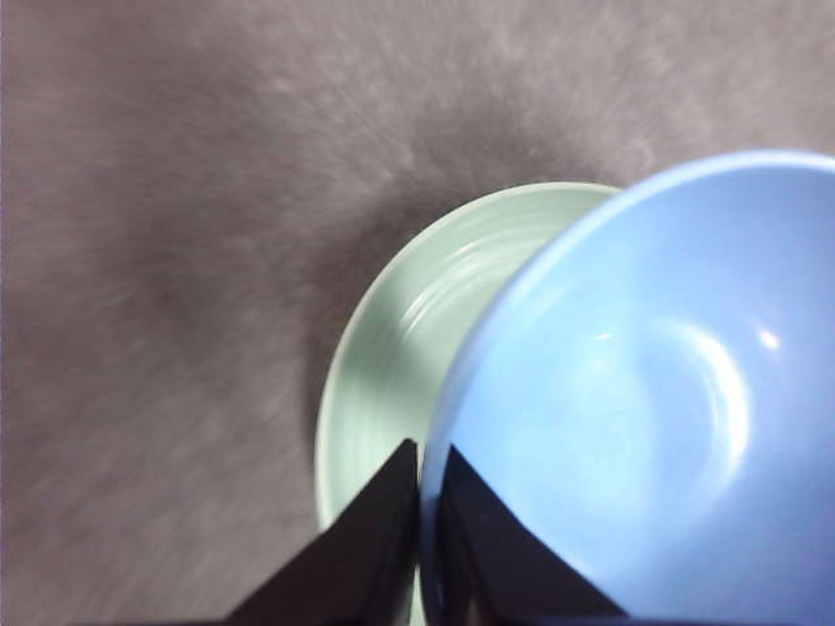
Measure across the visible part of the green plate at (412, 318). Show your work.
Physical size ≈ 13.3 cm
Edges: (315, 478), (533, 183)
Size in the image = √((533 − 315)² + (478 − 183)²) = 367 px
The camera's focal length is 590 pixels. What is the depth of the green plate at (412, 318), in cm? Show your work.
Distance = focal length × physical size / size in the image = 590 × 13.3 / 367 = 21.4 cm
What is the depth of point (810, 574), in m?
0.146
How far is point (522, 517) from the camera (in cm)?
14.8
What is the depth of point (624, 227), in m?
0.125
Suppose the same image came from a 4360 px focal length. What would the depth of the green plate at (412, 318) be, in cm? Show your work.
Distance = focal length × physical size / size in the image = 4360 × 13.3 / 367 = 158.0 cm
